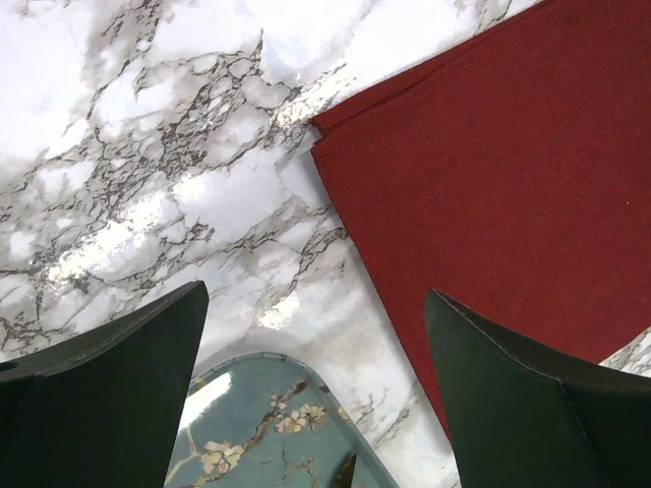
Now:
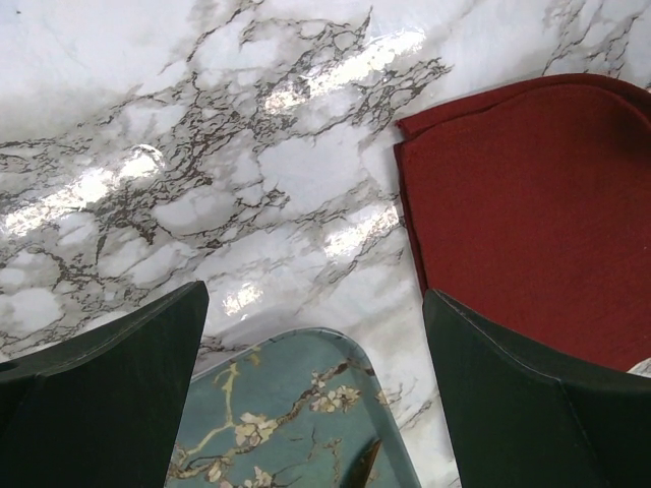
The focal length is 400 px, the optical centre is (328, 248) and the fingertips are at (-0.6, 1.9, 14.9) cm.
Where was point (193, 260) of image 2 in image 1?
[130, 302]
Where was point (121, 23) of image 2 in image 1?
[17, 96]
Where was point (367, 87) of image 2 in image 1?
[273, 108]
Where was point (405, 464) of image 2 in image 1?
[385, 477]
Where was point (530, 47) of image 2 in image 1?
[447, 31]
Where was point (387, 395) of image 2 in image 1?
[354, 409]
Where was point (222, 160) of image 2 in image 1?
[139, 204]
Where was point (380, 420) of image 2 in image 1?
[351, 435]
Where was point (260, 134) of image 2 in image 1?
[172, 174]
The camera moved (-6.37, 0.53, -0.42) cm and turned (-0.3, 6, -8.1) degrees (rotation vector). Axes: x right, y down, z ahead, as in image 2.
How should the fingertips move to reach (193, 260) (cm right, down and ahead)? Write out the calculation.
Match in image 1: (130, 302)
Lens distortion: small
Corrected for the turn = (130, 302) rotated by (0.3, -6, 8.1) degrees = (69, 270)
Shift in x = 69 - 193 = -124 px
Pixels from centre = 69 - 328 = -259 px
Depth = (focal length * move right - pixels from centre * move ahead) / shift = (400 * (-6.37) - (-259) * (-0.42)) / (-124) = (-2548 - 108.78) / (-124) = -2656.78 / (-124) = 21.4 cm
Right of the camera = (x - centre x) * depth / focal length = (193 - 328) * 21.4 / 400 = -7.2 cm
Down from the camera = (y - centre y) * depth / focal length = (260 - 248) * 21.4 / 400 = 0.6 cm
Offset = (right, down, depth) - fingertips = (-7.2, 0.6, 21.4) - (-0.6, 1.9, 14.9) = (-6.6, -1.3, 6.5) cm
Would closing now pinch that exact spot? no
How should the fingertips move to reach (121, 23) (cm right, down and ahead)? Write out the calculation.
Match in image 1: (17, 96)
Lens distortion: small
Corrected for the turn = (17, 96) rotated by (0.3, -6, 8.1) degrees = (-29, 30)
Shift in x = -29 - 121 = -150 px
Pixels from centre = -29 - 328 = -357 px
Depth = (focal length * move right - pixels from centre * move ahead) / shift = (400 * (-6.37) - (-357) * (-0.42)) / (-150) = (-2548 - 149.94) / (-150) = -2697.94 / (-150) = 18.0 cm
Right of the camera ≈ -9.4 cm
Down from the camera ≈ -10.3 cm
Offset = (right, down, depth) - fingertips = (-9.4, -10.3, 18.0) - (-0.6, 1.9, 14.9) = (-8.8, -12.2, 3.1) cm
Would closing now pinch that exact spot? no
